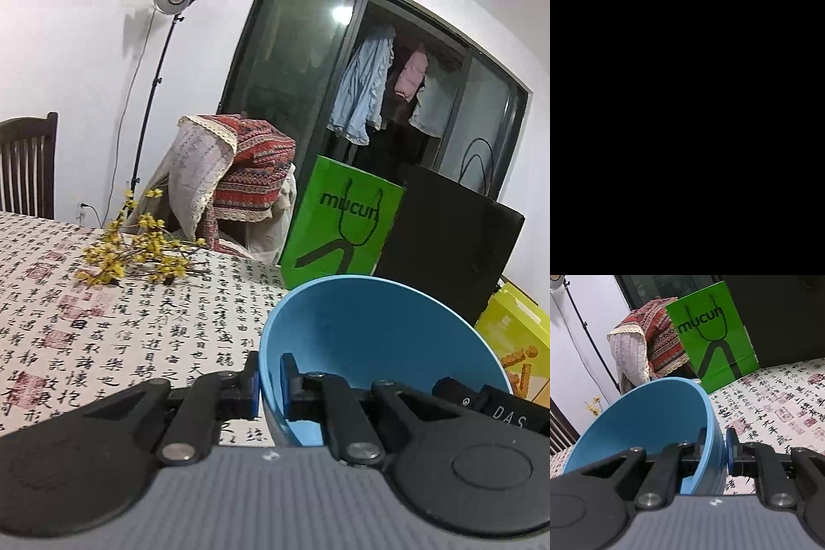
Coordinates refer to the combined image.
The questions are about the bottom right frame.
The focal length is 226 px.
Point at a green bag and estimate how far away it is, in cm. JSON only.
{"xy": [713, 337], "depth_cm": 60.0}
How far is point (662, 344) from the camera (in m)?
1.12
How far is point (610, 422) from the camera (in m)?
0.19
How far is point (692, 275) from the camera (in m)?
1.92
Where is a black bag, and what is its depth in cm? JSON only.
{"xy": [783, 301], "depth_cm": 52.6}
